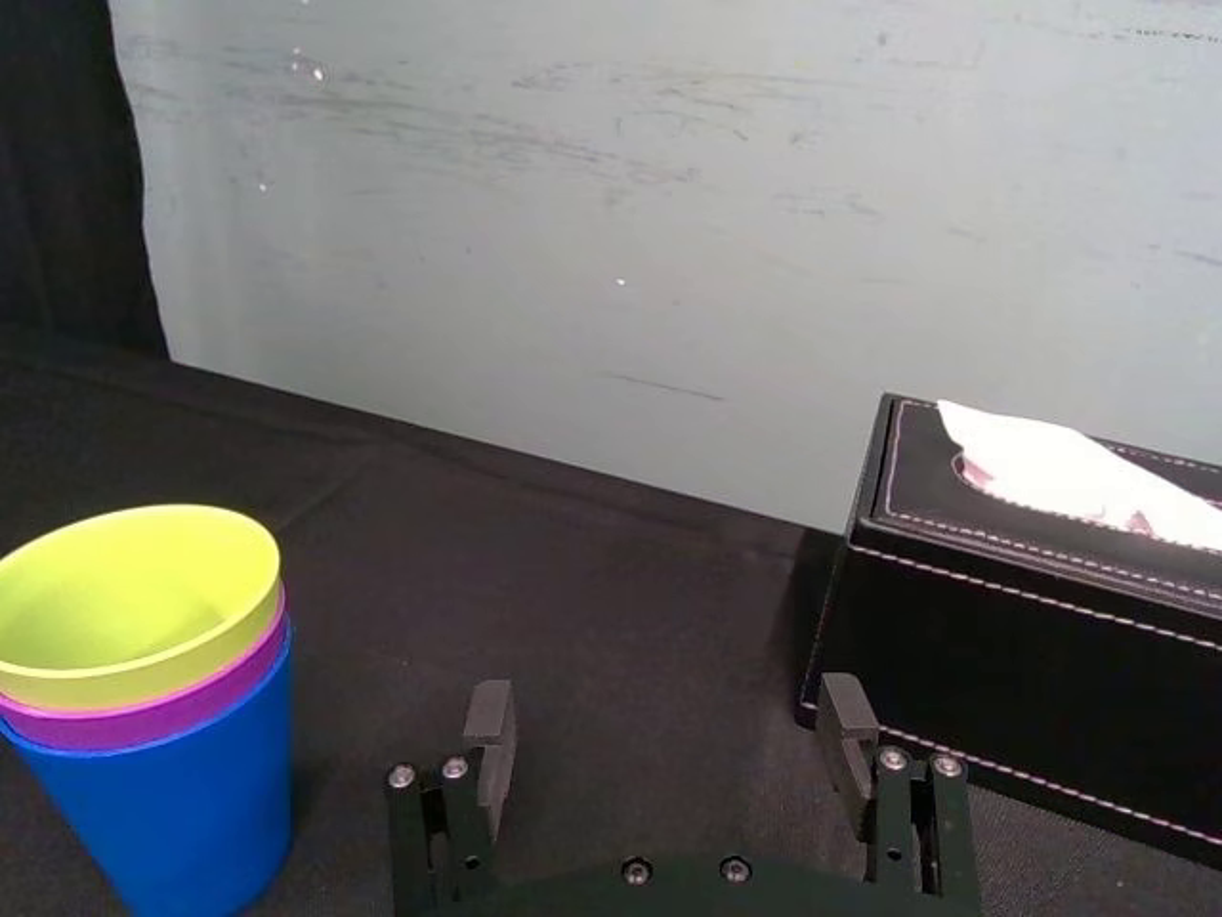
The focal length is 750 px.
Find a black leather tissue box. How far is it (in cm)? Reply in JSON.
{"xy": [1033, 644], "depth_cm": 24.1}
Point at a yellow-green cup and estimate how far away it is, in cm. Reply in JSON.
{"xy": [125, 606], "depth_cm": 20.0}
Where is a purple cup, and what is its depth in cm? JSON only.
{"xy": [121, 726], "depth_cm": 15.6}
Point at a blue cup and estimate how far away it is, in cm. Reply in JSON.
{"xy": [180, 816], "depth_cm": 17.7}
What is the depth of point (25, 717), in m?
0.153
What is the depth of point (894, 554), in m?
0.245
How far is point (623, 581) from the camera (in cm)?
36.3
